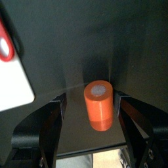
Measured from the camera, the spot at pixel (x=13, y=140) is 6.9 cm away.
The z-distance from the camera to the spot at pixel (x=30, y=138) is 6.9 cm.
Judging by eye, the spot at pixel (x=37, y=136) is 7.0 cm from the camera.
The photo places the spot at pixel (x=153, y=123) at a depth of 7.2 cm.
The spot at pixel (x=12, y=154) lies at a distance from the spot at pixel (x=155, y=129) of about 9.8 cm.
